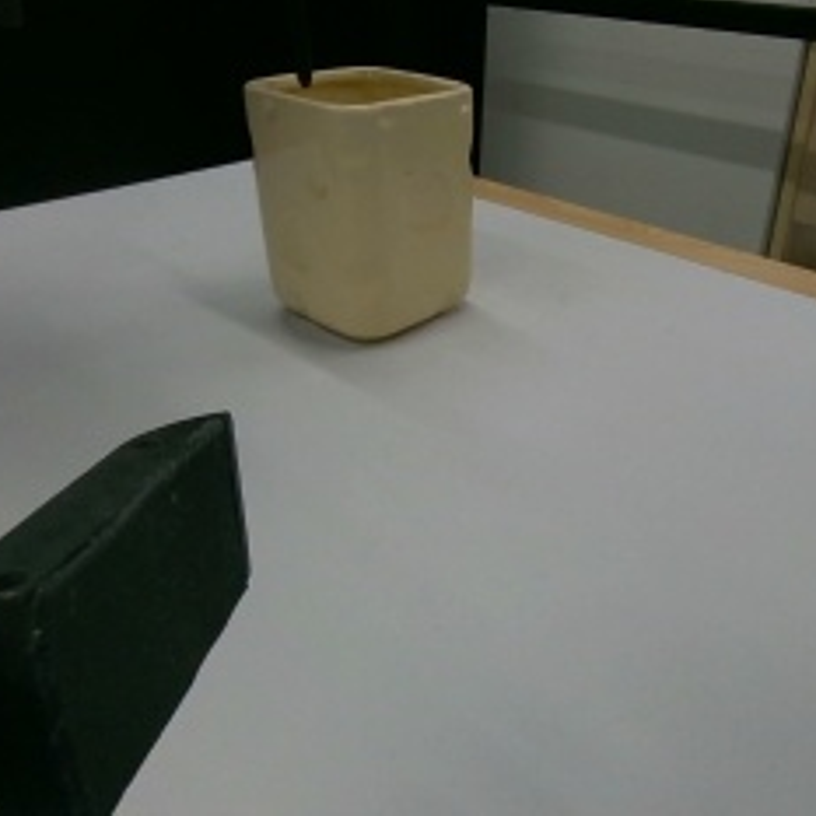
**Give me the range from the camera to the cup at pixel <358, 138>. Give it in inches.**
Maybe 12.1 in.

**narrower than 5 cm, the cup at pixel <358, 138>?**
no

